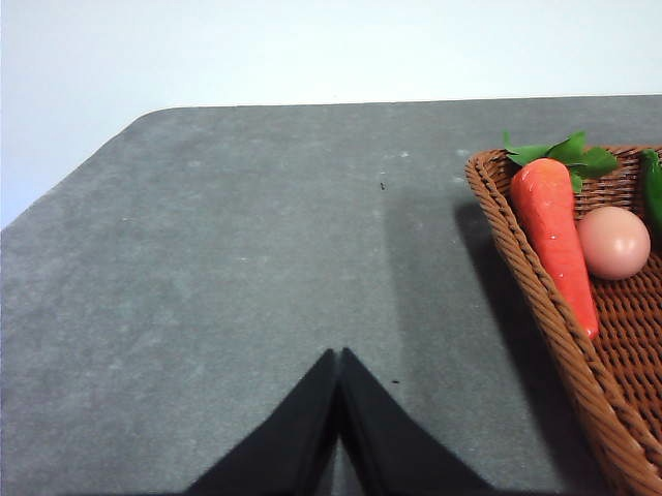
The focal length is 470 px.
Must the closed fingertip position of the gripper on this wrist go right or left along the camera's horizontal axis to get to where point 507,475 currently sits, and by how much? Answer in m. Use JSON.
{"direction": "right", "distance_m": 0.078}

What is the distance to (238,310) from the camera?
328mm

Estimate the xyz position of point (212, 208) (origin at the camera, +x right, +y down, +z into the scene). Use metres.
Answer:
(-0.122, -0.039, 0.455)

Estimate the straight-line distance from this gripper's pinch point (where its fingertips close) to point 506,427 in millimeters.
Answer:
159

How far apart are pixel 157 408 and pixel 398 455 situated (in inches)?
8.80

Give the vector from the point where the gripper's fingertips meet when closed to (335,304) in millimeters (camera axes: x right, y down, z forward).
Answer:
(-3, 10, 206)

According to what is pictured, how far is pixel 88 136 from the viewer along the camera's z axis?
2.470 feet

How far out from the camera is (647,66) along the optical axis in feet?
2.234

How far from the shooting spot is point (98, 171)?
0.543 m

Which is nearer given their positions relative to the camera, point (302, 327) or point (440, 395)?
point (440, 395)

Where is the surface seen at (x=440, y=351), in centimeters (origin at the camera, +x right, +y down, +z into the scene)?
(6.2, 6.3, 28.8)

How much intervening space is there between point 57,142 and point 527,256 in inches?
30.21

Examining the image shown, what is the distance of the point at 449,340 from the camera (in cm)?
29.6

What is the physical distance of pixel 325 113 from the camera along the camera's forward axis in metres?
0.691

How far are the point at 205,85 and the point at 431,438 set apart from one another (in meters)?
0.719

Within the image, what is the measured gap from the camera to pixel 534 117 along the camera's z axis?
633mm

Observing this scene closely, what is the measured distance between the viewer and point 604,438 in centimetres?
16.8

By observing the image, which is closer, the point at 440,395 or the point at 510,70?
the point at 440,395

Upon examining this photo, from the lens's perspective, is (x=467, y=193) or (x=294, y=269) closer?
(x=294, y=269)

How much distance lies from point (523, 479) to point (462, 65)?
0.605m

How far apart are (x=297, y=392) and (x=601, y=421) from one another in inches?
5.17

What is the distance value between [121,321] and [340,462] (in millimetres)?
184

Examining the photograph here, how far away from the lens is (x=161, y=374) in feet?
0.925

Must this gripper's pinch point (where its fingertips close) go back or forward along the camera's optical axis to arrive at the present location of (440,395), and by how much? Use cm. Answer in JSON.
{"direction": "forward", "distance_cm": 13.8}

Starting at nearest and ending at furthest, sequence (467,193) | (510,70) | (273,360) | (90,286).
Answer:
(273,360) < (90,286) < (467,193) < (510,70)

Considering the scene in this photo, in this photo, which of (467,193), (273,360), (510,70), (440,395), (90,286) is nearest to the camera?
(440,395)

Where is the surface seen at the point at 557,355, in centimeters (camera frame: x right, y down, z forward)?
(9.4, 4.6, 20.3)
